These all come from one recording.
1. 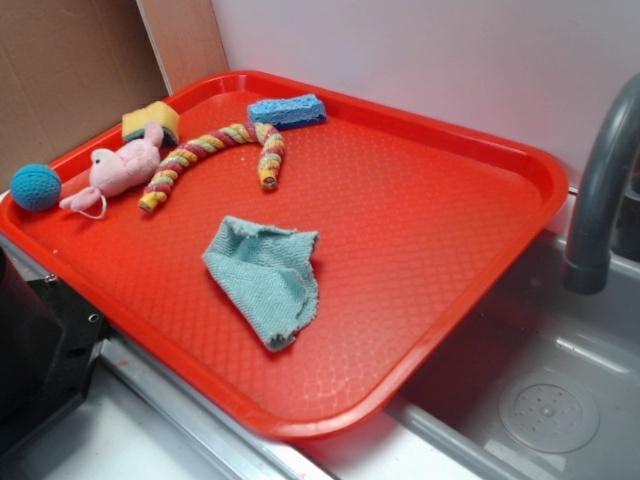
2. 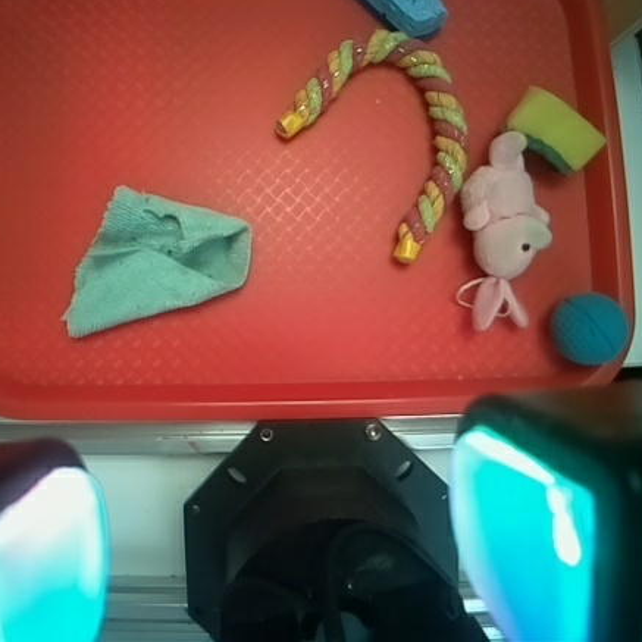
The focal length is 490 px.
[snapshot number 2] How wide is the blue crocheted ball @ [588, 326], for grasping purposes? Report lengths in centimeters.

4.4 cm

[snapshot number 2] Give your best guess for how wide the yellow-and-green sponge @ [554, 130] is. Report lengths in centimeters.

3.4 cm

